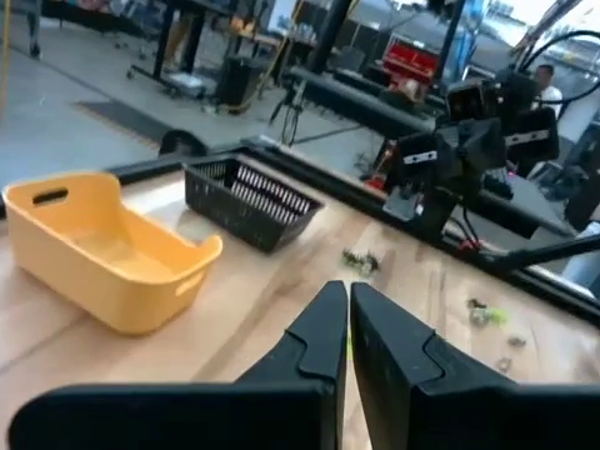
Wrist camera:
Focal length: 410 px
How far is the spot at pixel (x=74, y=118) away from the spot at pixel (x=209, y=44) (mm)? Around 2637 mm
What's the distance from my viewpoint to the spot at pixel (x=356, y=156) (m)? Around 4.229 m
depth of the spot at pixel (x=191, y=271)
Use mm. Around 298 mm
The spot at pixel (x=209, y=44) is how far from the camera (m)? Around 4.945 m
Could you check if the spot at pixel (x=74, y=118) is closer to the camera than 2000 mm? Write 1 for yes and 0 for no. 0
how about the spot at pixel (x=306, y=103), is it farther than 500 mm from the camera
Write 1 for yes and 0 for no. 1
